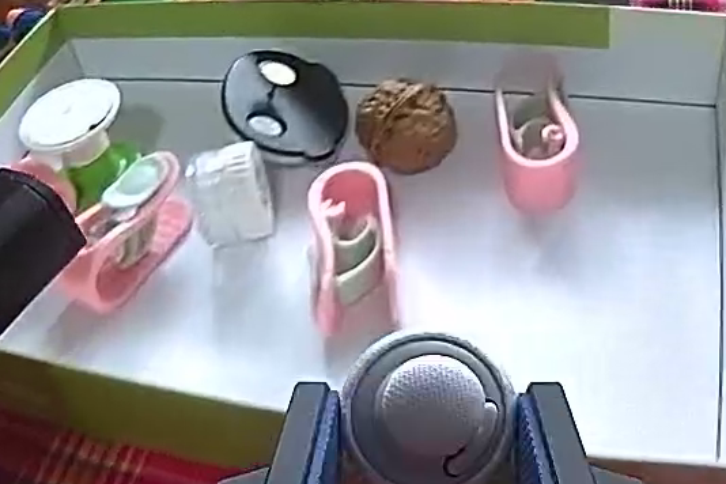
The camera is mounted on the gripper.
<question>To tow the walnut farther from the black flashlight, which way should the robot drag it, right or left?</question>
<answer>right</answer>
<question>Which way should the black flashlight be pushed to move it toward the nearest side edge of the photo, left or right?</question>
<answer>left</answer>
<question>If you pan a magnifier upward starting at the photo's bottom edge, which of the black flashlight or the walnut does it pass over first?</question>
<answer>the black flashlight</answer>
